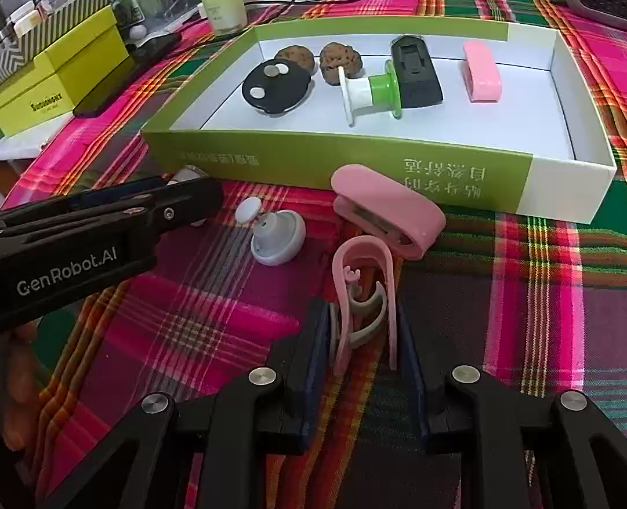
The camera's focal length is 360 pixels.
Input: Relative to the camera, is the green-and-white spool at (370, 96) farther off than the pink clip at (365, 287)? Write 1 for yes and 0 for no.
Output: 1
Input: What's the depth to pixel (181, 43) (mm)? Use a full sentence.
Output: The camera is separated from pixel (181, 43) by 387 mm.
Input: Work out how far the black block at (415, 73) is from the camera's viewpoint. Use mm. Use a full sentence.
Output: Seen from the camera, the black block at (415, 73) lies at a depth of 182 mm.
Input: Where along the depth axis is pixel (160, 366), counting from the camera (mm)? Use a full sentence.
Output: The distance between the lens and pixel (160, 366) is 139 mm.
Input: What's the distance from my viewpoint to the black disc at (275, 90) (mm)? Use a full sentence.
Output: In this image, the depth of the black disc at (275, 90) is roughly 211 mm.
